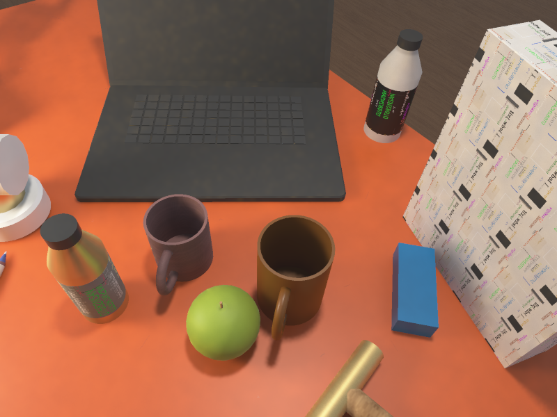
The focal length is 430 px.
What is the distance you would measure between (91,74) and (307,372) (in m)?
0.608

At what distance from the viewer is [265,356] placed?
1.480ft

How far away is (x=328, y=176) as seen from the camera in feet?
1.960

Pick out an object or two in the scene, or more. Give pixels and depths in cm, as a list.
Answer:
- mug [294,258]: 49.9 cm
- laptop [215,103]: 68.2 cm
- bottle [395,89]: 58.5 cm
- box [499,192]: 39.8 cm

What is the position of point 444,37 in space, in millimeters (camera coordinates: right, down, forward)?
(996, -1029, 2577)

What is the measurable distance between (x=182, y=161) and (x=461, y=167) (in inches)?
14.27

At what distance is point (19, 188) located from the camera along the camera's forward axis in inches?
19.42

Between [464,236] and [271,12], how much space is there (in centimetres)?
44.4

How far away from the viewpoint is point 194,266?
1.585 feet

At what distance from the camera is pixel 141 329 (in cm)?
46.3

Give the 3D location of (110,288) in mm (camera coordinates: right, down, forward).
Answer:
(-169, 81, 431)

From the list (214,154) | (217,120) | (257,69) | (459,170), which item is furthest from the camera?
(257,69)

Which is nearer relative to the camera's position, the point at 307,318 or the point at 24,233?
the point at 307,318

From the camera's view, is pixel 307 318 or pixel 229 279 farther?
pixel 229 279

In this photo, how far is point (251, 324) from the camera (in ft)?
1.362

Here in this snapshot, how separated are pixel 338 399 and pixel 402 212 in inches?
10.70

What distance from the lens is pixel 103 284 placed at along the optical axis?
417 mm

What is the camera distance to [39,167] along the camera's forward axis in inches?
23.61
